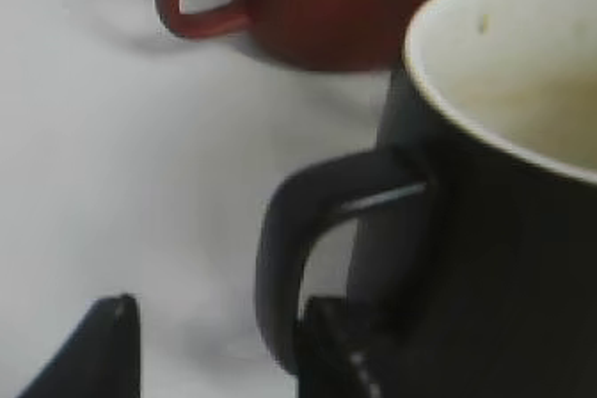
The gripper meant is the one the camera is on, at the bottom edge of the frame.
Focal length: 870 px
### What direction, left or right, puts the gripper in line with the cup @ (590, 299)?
right

